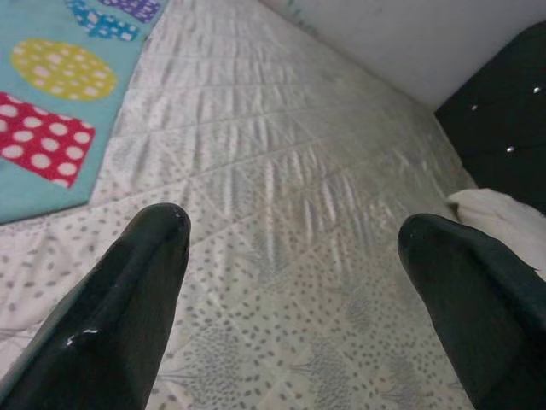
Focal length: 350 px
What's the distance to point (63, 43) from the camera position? 536 millimetres
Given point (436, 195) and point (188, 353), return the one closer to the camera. Point (188, 353)
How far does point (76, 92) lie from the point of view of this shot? 489 millimetres
